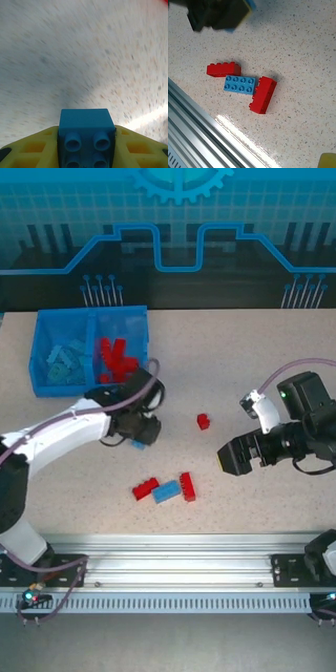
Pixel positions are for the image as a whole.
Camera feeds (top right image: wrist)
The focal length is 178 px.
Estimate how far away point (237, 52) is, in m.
0.372
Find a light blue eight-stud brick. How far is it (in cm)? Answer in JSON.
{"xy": [240, 84], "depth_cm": 33.9}
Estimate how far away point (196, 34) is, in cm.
43.5
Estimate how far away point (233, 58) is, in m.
0.375
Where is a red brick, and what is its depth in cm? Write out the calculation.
Location: (223, 68)
Edge pixels: (206, 70), (241, 68)
Size in the image = sqrt((241 - 206)^2 + (70 - 68)^2) = 35 px
Actual size ≈ 7.2 cm
Distance = focal length * actual size / size in the image = 178 * 7.2 / 35 = 36.6 cm
